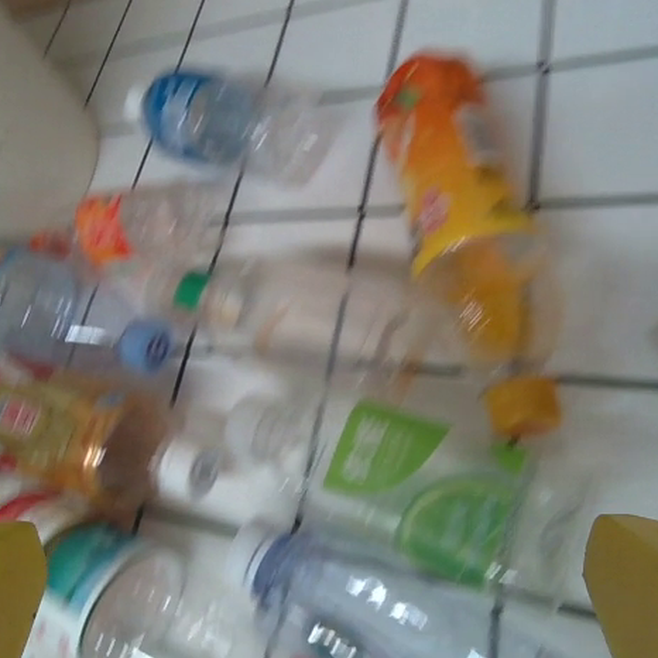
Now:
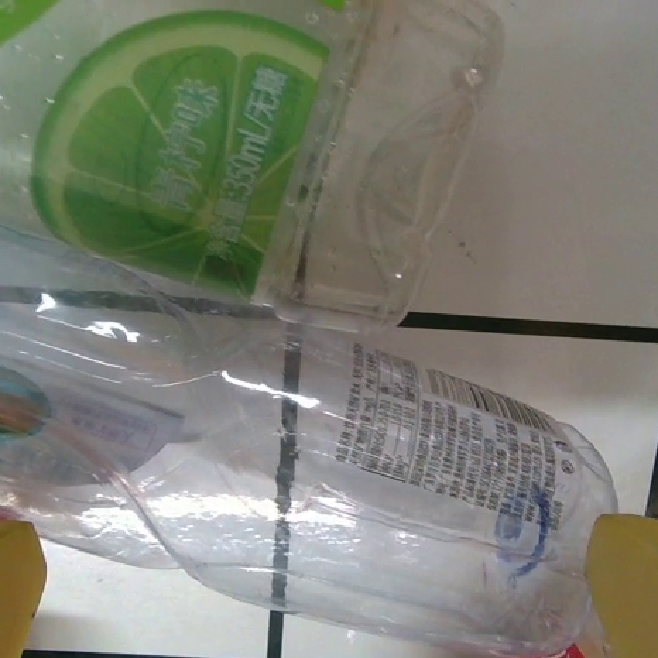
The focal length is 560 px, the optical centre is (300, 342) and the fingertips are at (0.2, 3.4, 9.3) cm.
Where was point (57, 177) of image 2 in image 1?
[406, 532]
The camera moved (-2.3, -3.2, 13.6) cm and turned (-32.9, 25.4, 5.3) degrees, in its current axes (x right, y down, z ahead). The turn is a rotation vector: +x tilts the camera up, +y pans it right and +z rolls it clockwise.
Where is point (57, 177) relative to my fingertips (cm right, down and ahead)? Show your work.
Same point in image 1: (406, 532)
Lens distortion: small
With the camera's turn undone = (406, 532) rotated by (32.9, -25.4, -5.3) degrees = (148, 197)
Parallax in x = 148 − 57 = 91 px
Pixels from centre = 148 − 300 = -152 px
Depth = (focal length × move right − pixels from centre × move ahead) ÷ parallax = (560 × (-2.3) − (-152) × 13.6) ÷ 91 = (-1288 − (-2067.2)) ÷ 91 = 779.2 ÷ 91 = 8.6 cm
Right of the camera = (x − centre x) × depth ÷ focal length = (57 − 300) × 8.6 ÷ 560 = -3.7 cm
Down from the camera = (y − centre y) × depth ÷ focal length = (177 − 342) × 8.6 ÷ 560 = -2.5 cm
Offset = (right, down, depth) − fingertips = (-3.7, -2.5, 8.6) − (0.2, 3.4, 9.3) = (-3.9, -5.9, -0.7) cm
Between the fingers? no
